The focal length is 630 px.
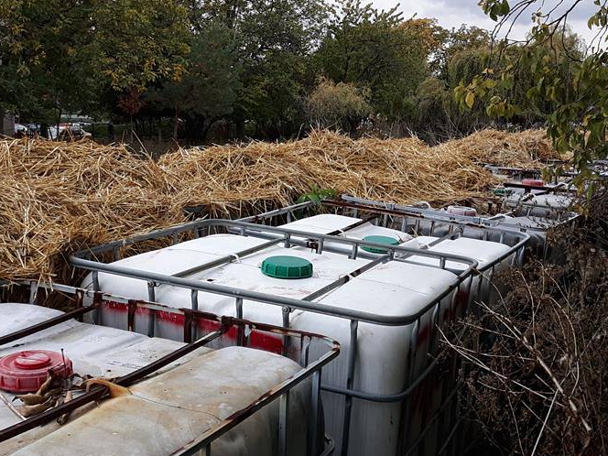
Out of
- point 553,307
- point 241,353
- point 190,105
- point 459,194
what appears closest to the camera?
point 241,353

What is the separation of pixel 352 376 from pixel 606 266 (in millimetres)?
2396

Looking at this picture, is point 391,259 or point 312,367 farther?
point 391,259

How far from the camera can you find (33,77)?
19.2m

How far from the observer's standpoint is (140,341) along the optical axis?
108 inches

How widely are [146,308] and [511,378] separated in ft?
5.91

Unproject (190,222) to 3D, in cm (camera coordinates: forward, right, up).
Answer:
(506, -90, 5)

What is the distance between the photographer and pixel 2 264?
11.7 feet

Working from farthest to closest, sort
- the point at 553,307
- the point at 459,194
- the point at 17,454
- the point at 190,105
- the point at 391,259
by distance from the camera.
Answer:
1. the point at 190,105
2. the point at 459,194
3. the point at 391,259
4. the point at 553,307
5. the point at 17,454

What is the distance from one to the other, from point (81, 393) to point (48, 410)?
0.74 ft

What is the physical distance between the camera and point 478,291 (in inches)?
154

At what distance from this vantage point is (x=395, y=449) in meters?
2.86

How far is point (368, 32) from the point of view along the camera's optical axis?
117 feet

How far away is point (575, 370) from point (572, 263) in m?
1.70

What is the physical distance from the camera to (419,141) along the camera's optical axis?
11.4 meters

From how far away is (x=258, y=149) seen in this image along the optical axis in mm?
7504

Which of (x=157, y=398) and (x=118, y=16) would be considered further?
(x=118, y=16)

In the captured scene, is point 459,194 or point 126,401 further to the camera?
point 459,194

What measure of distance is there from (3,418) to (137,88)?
70.8 ft

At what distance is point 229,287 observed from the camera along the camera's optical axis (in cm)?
297

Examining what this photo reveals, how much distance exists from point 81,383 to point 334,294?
4.31 feet

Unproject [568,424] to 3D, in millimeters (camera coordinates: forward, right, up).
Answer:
(2609, 1114, -828)

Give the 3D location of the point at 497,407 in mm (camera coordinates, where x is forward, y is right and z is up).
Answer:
(2945, 919, -849)
